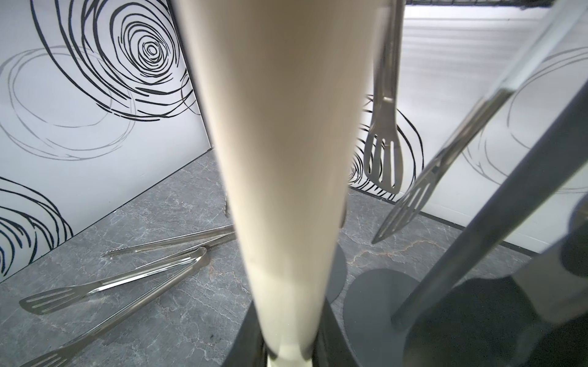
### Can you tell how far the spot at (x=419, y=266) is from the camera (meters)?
0.326 m

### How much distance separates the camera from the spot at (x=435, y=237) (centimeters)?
36.3 cm

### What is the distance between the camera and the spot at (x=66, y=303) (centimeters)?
30.5 cm

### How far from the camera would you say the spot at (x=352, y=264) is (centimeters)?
33.3 cm

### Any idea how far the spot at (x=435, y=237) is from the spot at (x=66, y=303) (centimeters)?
59.9 cm

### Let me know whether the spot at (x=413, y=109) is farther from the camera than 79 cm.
No

